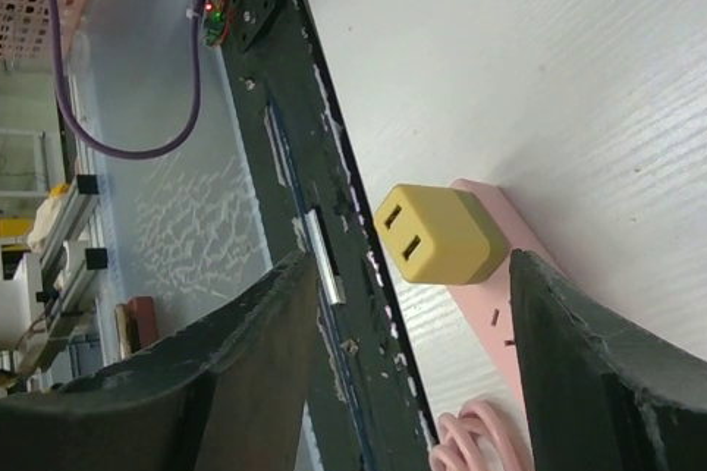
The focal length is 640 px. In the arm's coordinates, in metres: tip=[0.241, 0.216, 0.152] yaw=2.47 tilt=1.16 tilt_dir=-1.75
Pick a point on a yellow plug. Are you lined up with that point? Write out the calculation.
Yellow plug: pixel (440, 235)
Going straight down, the gripper lands at: (685, 245)
Offset right in the image ≈ -0.070 m
Offset up in the image ≈ 0.004 m
Image right, in the arm's axes = (cos(yaw), sin(yaw)) = (cos(2.47), sin(2.47)) = (-0.783, 0.622)
Image up, in the arm's axes = (-sin(yaw), cos(yaw)) = (-0.622, -0.783)
Move = offset right × image right + offset up × image up = -0.070 × (-0.783, 0.622) + 0.004 × (-0.622, -0.783) = (0.052, -0.047) m
Target = tip + move = (0.241, 0.216) + (0.052, -0.047) = (0.293, 0.169) m
Distance to move = √(0.052² + (-0.047)²) = 0.070 m
Lined up (within 0.02 m)? 0.070 ≥ 0.02, so no
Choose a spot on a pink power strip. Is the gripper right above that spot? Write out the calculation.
Pink power strip: pixel (483, 298)
Going straight down, the gripper lands at: (685, 245)
Offset right in the image ≈ -0.080 m
Offset up in the image ≈ -0.024 m
Image right, in the arm's axes = (cos(yaw), sin(yaw)) = (cos(2.47), sin(2.47)) = (-0.783, 0.622)
Image up, in the arm's axes = (-sin(yaw), cos(yaw)) = (-0.622, -0.783)
Move = offset right × image right + offset up × image up = -0.080 × (-0.783, 0.622) + (-0.024) × (-0.622, -0.783) = (0.078, -0.031) m
Target = tip + move = (0.241, 0.216) + (0.078, -0.031) = (0.319, 0.185) m
Distance to move = √(0.078² + (-0.031)²) = 0.084 m
Lined up (within 0.02 m)? 0.084 ≥ 0.02, so no
